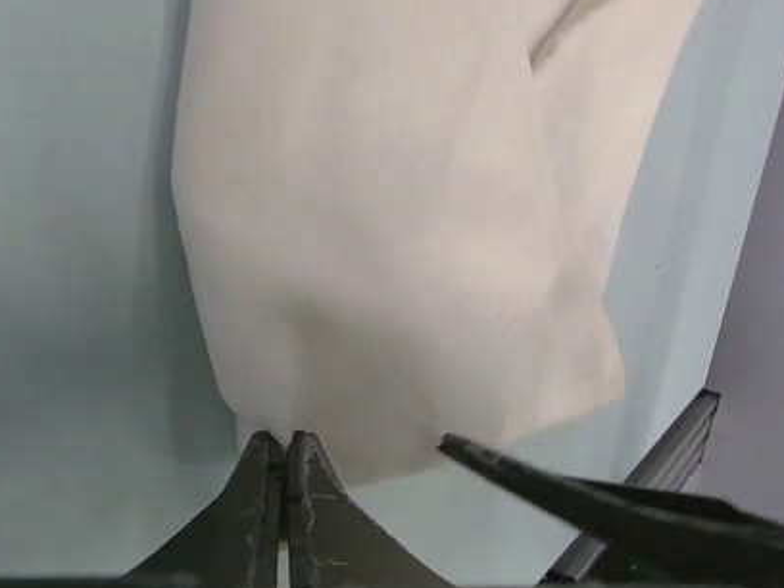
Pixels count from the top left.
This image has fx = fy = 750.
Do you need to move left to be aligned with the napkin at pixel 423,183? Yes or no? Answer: No
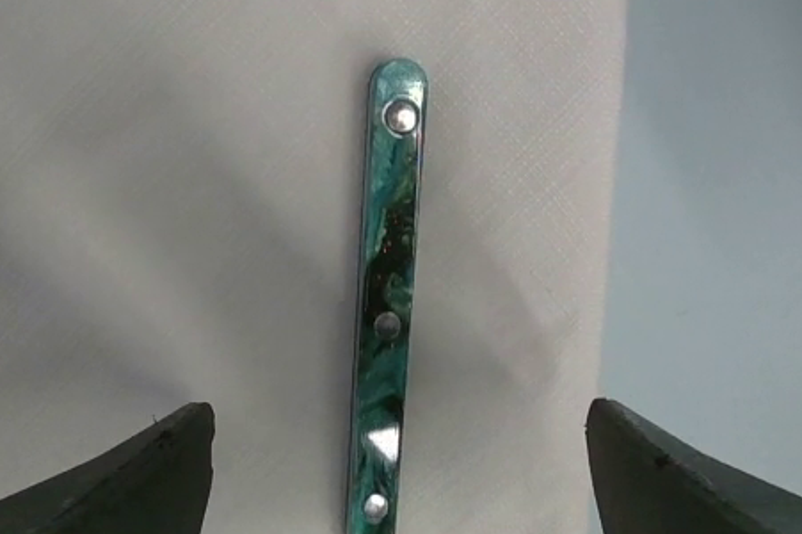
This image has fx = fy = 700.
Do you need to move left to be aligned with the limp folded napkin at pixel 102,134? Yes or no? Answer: Yes
